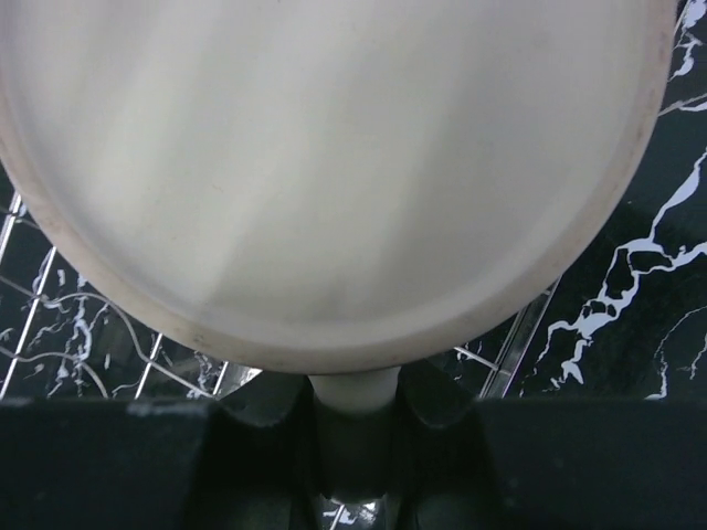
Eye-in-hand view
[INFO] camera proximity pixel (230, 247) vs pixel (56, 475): Pixel (56, 475).
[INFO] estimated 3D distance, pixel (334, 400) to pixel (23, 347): 330 mm.
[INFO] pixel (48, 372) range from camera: 304 mm.
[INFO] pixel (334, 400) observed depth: 83 mm.
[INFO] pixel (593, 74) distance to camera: 65 mm.
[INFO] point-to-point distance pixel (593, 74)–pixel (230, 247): 62 mm.
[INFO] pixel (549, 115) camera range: 66 mm.
